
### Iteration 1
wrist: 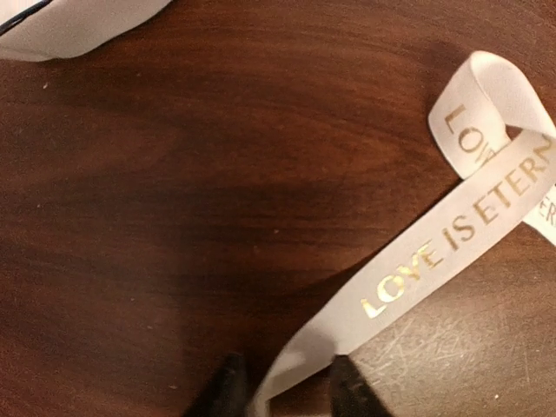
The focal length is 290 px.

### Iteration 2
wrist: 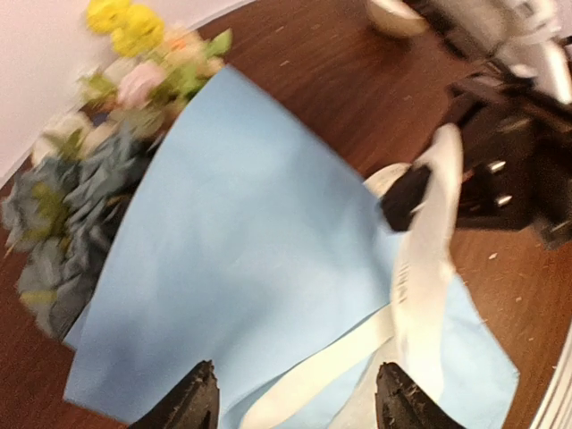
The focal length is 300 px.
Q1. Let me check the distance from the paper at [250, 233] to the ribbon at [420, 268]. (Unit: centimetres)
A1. 9.2 centimetres

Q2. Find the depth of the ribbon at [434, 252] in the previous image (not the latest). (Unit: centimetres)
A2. 9.3 centimetres

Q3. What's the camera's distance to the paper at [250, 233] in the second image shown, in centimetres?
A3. 16.2 centimetres

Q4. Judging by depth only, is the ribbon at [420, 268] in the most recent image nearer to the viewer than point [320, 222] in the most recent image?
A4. yep

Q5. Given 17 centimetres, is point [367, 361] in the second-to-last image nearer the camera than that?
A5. yep

